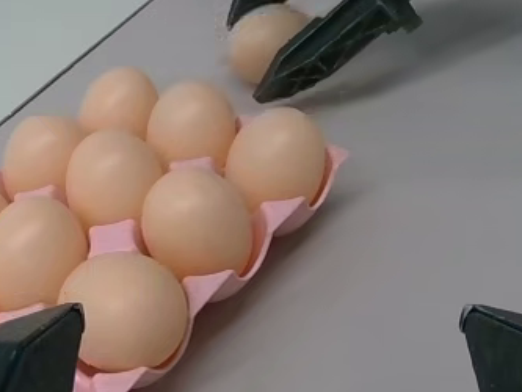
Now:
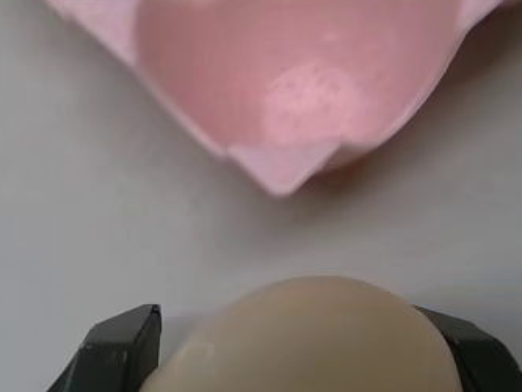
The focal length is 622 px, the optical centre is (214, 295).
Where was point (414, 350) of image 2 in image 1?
out of view
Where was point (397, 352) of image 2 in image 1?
out of view
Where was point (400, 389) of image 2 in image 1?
out of view
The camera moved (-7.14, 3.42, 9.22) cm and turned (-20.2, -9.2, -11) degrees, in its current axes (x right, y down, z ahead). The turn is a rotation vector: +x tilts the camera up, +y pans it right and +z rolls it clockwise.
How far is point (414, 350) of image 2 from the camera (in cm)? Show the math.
Same point in image 1: out of view, so can't triangulate
Estimated depth: about 7.0 cm
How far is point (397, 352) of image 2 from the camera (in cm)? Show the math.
Same point in image 1: out of view, so can't triangulate
Estimated depth: about 6.9 cm
